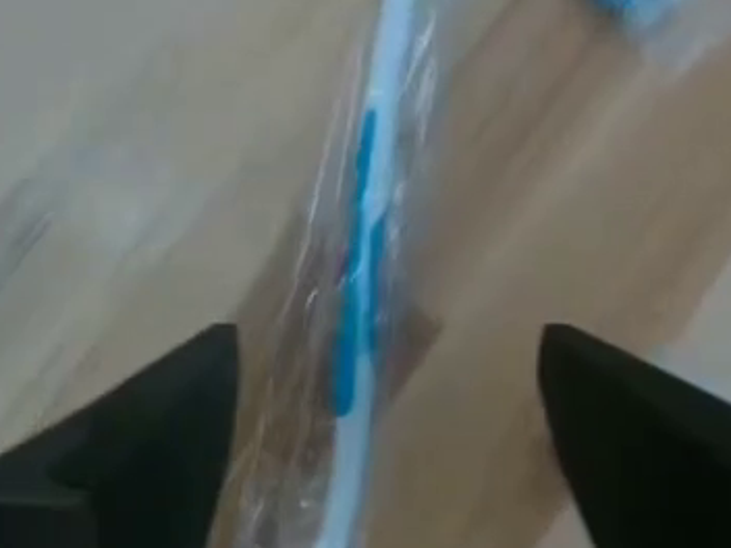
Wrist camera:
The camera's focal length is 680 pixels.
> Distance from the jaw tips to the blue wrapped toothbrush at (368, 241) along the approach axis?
Approx. 40mm.
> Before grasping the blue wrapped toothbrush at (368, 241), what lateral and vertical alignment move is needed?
Left: 4mm; up: 2mm.
